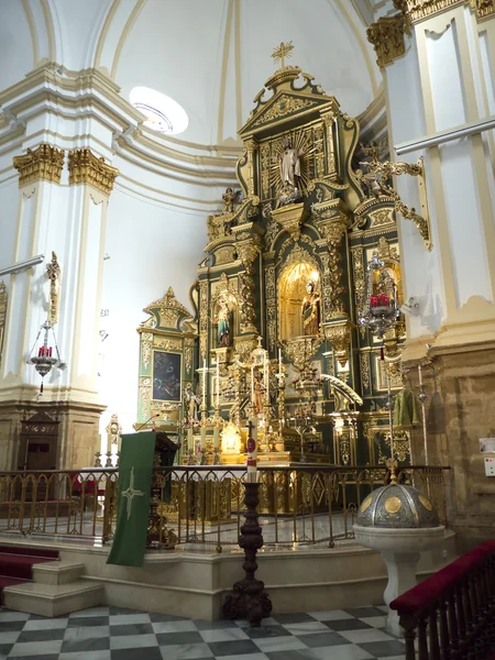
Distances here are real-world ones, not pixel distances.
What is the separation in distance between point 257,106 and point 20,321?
27.9 feet

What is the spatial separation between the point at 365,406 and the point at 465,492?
216 inches

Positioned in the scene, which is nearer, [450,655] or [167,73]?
[450,655]

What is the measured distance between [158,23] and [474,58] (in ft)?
35.3

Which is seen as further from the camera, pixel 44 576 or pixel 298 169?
pixel 298 169

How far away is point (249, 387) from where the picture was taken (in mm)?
13570

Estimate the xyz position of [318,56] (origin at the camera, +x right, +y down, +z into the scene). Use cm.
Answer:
(202, -778, 1628)

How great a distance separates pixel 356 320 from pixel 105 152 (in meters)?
7.26

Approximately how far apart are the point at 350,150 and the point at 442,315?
7.33 m

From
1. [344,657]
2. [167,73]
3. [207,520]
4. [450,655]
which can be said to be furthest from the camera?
[167,73]

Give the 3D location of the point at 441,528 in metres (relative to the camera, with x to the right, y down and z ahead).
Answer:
(1.52, 1.56, 4.48)

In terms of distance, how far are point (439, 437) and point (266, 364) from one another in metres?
5.99

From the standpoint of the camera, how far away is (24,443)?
11094 millimetres

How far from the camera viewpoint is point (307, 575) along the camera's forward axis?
5.64 metres

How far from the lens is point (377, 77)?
48.5 ft

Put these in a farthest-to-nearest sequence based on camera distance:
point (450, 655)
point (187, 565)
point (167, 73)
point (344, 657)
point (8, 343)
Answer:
point (167, 73) > point (8, 343) > point (187, 565) > point (344, 657) > point (450, 655)

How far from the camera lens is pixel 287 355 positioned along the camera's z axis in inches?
535

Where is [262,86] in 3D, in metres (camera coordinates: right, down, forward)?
(0.46, -7.52, 17.64)

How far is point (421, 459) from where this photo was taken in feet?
24.9

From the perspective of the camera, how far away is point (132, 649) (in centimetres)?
443

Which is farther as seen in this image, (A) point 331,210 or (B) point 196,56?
(B) point 196,56

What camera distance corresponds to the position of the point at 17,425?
37.9 ft

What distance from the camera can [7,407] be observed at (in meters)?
11.7
